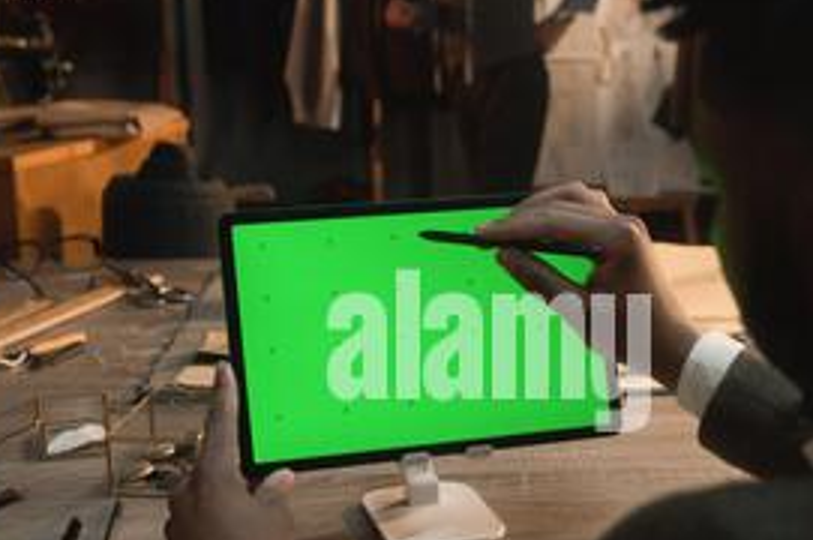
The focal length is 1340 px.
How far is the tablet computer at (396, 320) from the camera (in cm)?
112.7
